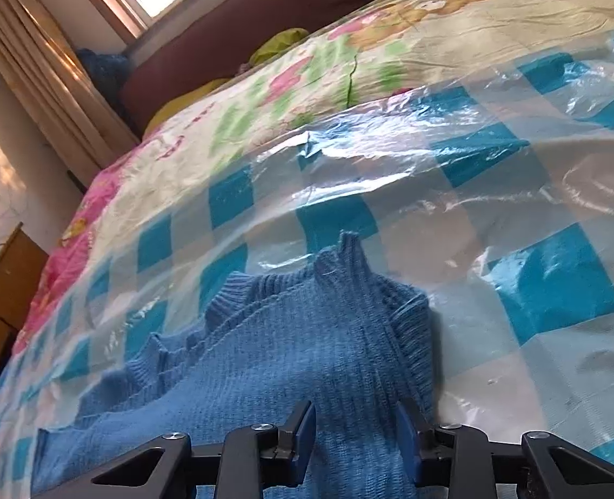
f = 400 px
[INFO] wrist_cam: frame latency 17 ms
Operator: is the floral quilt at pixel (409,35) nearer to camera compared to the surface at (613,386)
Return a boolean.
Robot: false
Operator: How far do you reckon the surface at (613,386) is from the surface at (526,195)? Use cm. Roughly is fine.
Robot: 12cm
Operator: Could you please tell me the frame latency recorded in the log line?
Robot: The recorded frame latency is 17 ms.
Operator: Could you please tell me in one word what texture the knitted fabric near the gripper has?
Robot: Ribbed
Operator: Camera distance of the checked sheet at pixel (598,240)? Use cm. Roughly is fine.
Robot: 16cm
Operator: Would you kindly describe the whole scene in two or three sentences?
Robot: A blue knitted garment lies on a shiny blue and white checked plastic sheet, with the dark jaws of a gripper at the bottom edge of the view. Behind it is a cream fabric with pink and green floral patterns. A beige curtain and part of a window can be seen at the upper left.
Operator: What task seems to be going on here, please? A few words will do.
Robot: Handling or folding a garment
